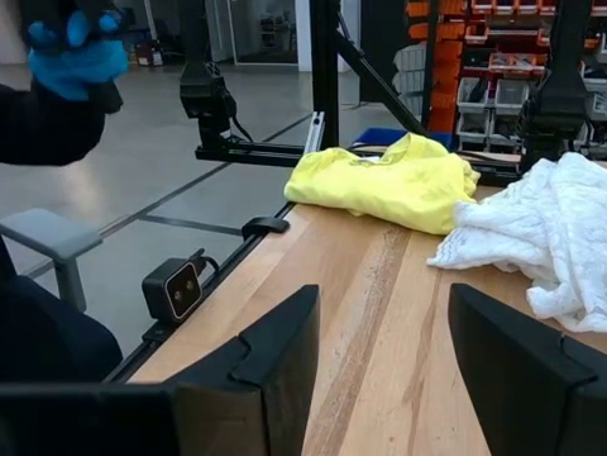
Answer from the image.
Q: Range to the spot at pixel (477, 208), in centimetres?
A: around 45.7 centimetres
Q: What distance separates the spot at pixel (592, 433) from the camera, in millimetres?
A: around 49 millimetres
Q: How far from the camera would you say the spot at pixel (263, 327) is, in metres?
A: around 0.078 metres
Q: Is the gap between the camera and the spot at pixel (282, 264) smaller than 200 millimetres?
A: nope
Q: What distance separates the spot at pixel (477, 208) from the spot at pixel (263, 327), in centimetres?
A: around 43.5 centimetres
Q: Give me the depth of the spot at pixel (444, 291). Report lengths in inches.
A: around 16.5 inches
